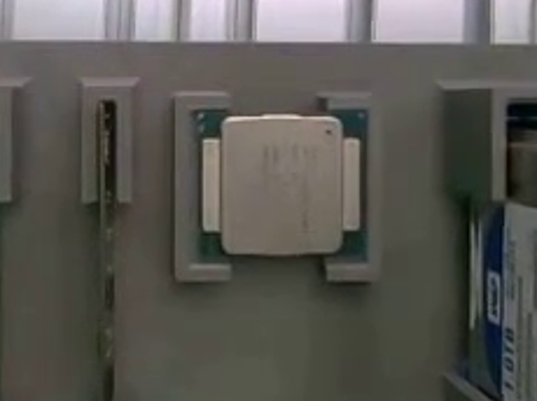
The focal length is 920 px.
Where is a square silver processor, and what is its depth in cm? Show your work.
Location: (279, 159)
Edge pixels: (281, 117), (281, 255)
Span in the image = 255 − 117 = 138 px
Actual span ≈ 4.2 cm
Depth = focal length × actual span ÷ span in the image = 920 × 4.2 ÷ 138 = 28.0 cm
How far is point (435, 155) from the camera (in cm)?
29.9
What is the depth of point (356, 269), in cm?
28.7
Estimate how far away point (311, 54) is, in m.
0.299
